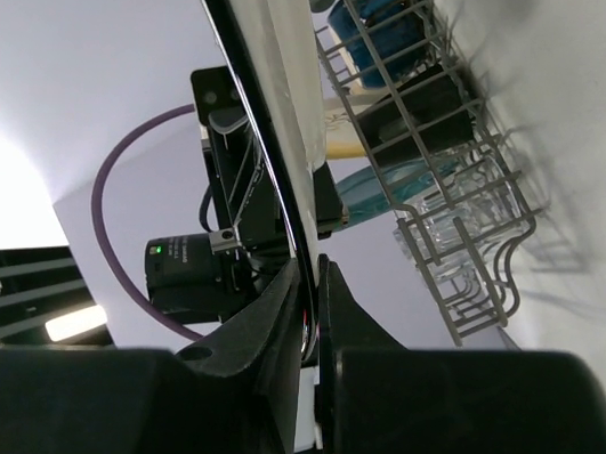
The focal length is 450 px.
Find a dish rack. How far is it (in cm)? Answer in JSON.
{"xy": [492, 296], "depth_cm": 29.7}
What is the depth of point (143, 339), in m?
1.10
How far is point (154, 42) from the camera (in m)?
0.67
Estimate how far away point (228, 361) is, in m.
0.07
